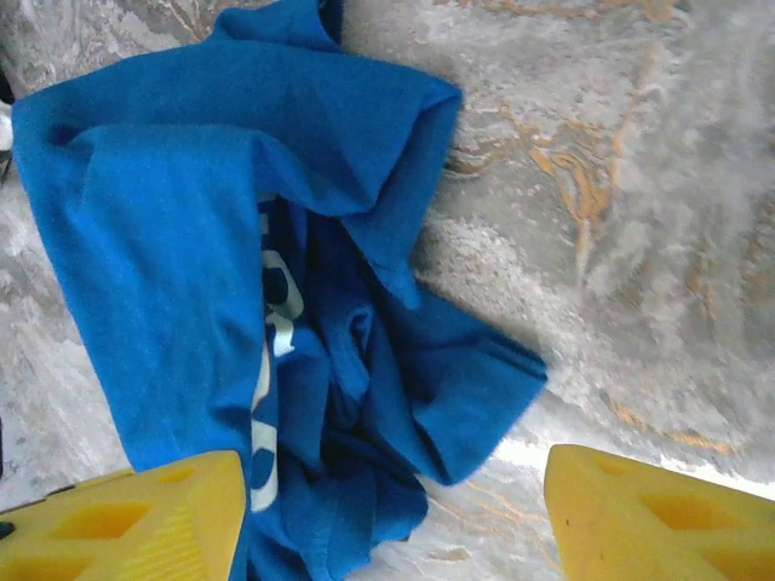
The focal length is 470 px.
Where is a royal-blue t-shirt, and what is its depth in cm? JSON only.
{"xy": [182, 242], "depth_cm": 13.9}
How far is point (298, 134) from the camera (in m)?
0.166
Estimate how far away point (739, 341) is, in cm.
12.9
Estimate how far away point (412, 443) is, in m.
0.172
